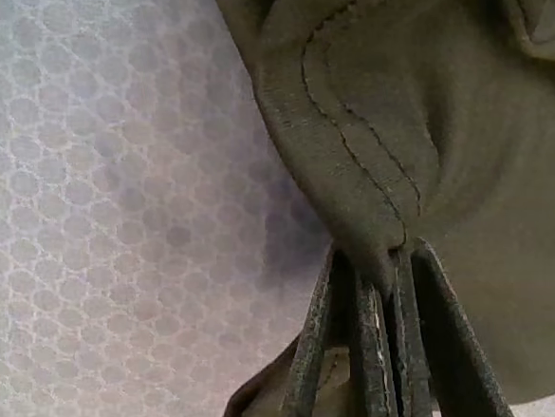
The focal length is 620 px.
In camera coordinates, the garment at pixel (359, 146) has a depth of 13 centimetres.
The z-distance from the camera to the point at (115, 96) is 16 centimetres.
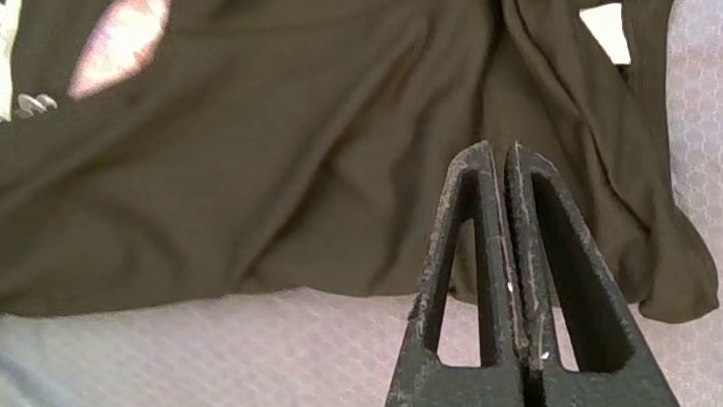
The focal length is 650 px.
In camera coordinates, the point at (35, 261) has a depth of 31 centimetres.
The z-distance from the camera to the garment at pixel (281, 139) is 28 centimetres.
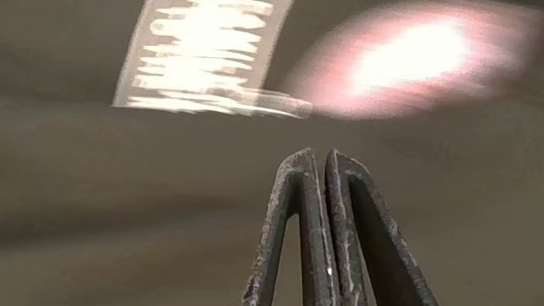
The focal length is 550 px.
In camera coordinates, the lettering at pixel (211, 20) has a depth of 20 centimetres.
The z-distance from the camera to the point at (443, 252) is 18 centimetres.
